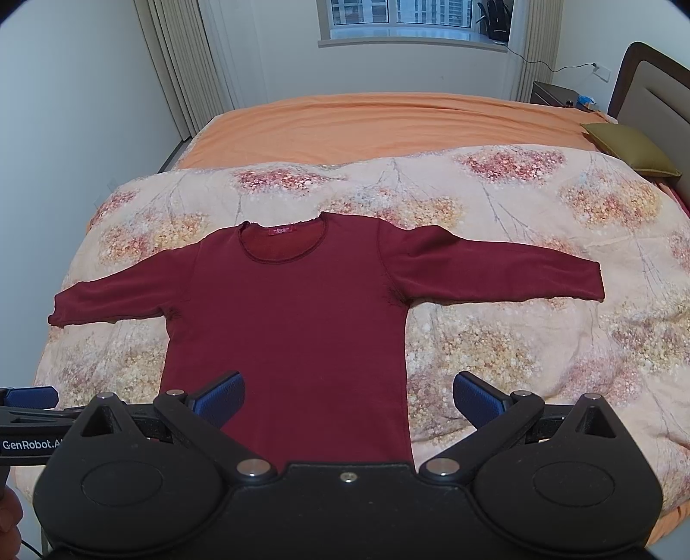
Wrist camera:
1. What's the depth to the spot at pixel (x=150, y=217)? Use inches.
24.9 in.
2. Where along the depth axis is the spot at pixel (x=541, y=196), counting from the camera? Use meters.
0.595 m.
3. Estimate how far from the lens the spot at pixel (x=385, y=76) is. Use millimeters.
2044 mm.
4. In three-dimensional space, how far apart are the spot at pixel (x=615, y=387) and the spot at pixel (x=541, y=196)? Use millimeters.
430 mm.
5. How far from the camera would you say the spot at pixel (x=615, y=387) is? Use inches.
15.0 in.
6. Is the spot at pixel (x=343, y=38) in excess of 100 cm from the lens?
Yes.
